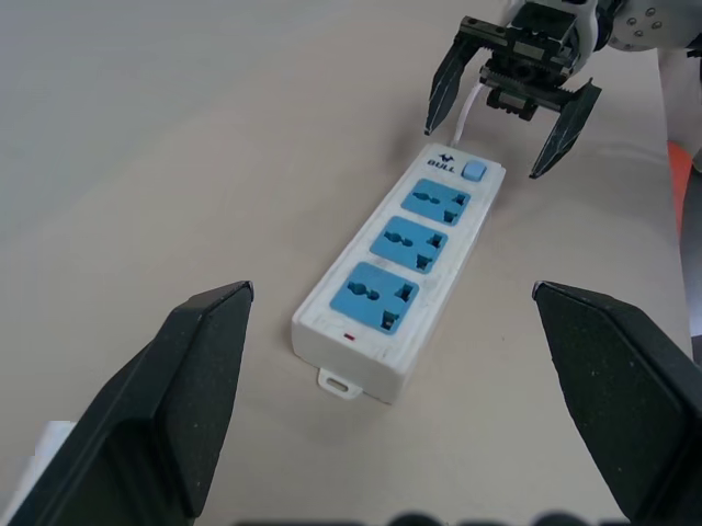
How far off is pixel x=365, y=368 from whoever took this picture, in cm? ~19.4 centimetres
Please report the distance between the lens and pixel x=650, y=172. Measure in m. ~0.349 metres
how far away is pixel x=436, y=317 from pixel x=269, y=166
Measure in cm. ~19.5 centimetres
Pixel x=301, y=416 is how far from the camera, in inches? ~8.0 inches
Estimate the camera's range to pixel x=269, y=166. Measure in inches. ~13.2 inches
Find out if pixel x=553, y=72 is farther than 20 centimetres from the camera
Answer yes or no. yes
